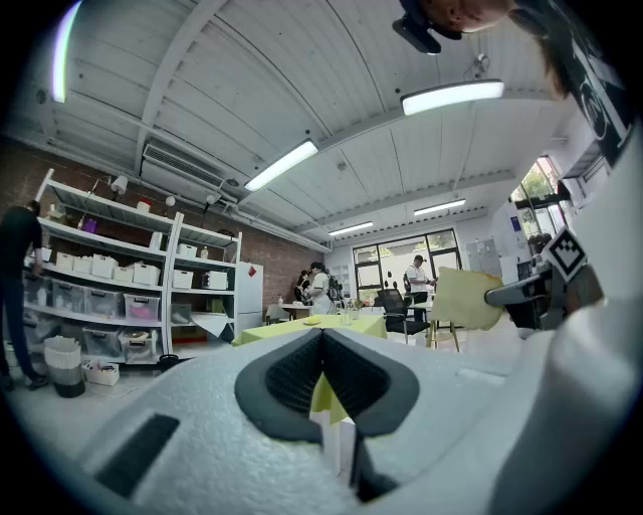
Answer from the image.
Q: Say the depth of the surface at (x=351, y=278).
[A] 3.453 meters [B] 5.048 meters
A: [B]
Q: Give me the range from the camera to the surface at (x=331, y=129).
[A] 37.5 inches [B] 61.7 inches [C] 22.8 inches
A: [B]
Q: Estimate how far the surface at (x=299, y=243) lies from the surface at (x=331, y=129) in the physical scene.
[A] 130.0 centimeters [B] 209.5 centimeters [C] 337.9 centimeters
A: [C]
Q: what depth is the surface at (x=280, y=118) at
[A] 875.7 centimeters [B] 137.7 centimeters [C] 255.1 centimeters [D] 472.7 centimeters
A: [B]
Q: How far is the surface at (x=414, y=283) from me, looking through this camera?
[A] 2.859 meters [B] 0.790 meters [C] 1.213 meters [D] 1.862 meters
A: [A]
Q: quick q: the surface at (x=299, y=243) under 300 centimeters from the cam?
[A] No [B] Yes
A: [A]
